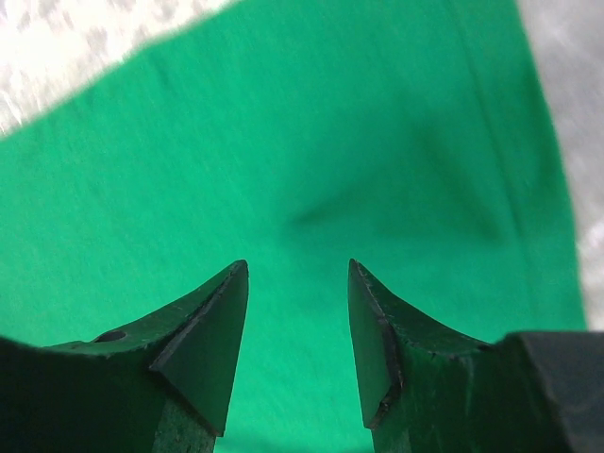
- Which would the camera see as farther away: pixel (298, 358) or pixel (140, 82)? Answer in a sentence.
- That's pixel (298, 358).
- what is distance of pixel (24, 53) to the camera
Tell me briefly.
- 16.3 centimetres or so.
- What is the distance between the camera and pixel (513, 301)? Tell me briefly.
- Maybe 16.9 centimetres.
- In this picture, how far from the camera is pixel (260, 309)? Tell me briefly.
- Around 19.1 centimetres.
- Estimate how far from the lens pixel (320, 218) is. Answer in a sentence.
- It's roughly 16.9 centimetres from the lens.
